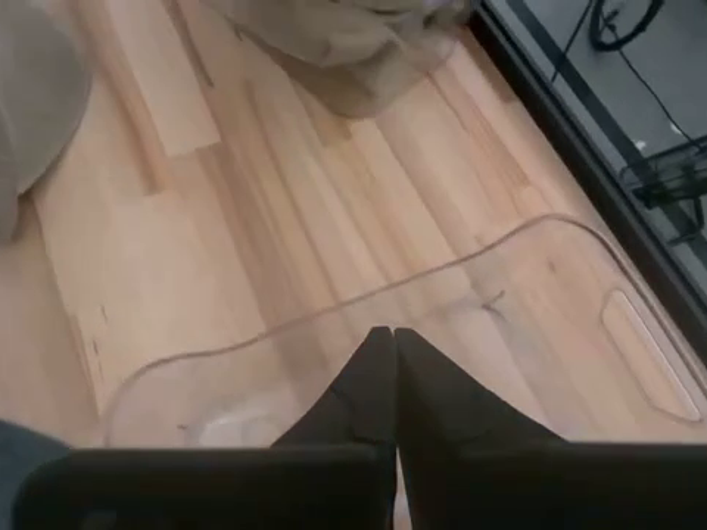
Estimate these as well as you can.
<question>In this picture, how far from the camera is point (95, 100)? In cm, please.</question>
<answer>36 centimetres.</answer>
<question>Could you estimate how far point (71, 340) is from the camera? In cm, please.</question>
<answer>29 centimetres.</answer>
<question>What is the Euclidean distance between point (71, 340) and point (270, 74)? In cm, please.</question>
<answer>25 centimetres.</answer>
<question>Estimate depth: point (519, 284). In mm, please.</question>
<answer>352 millimetres.</answer>
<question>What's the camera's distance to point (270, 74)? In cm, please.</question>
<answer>39 centimetres.</answer>
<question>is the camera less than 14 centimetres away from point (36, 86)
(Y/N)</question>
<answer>N.</answer>
